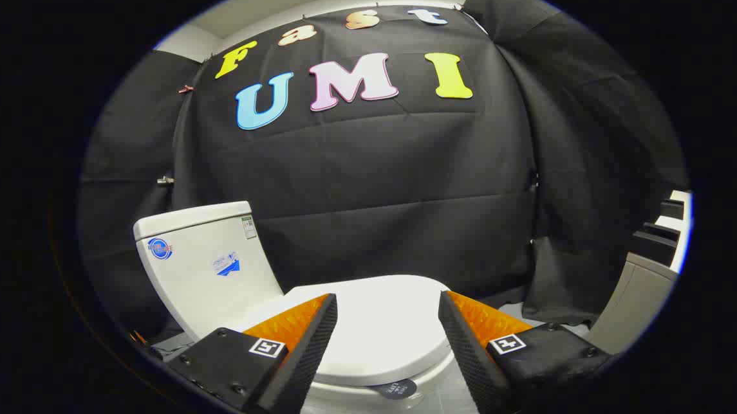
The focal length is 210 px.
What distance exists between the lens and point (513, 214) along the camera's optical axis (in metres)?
0.774

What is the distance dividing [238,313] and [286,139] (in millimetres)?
800

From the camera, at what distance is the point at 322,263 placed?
89.1 cm

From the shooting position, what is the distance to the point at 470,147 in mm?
760

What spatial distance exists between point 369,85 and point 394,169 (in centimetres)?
45.4

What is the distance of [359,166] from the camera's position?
2.704 ft

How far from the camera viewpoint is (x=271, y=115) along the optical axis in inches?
32.07

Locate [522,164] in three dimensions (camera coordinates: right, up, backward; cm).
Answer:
(69.5, 22.4, -73.6)

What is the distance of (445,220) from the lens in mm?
815

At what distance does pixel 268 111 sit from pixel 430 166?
82.0cm

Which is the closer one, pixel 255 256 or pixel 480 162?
pixel 255 256

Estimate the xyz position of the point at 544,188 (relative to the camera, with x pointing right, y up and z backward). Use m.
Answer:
(0.793, 0.097, -0.682)

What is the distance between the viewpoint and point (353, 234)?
2.824 feet

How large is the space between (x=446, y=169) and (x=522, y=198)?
41.3 centimetres

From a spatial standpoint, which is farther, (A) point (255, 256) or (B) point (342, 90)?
(B) point (342, 90)

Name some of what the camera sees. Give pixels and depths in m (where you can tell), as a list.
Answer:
- toilet lid (383,332)
- small dark round sticker (397,389)
- black cloth wall (389,185): 0.822 m
- white tank (205,265)

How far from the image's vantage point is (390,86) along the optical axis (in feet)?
2.471
